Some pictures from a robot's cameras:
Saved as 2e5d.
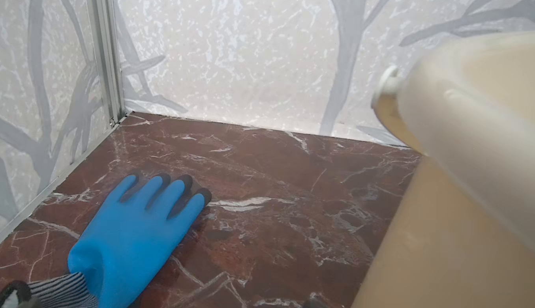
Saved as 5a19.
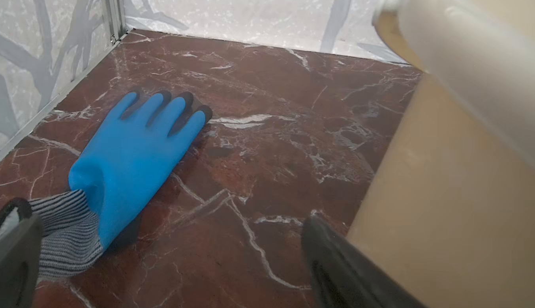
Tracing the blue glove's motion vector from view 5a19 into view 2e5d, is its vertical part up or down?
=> Down
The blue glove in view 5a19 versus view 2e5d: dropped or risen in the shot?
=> Risen
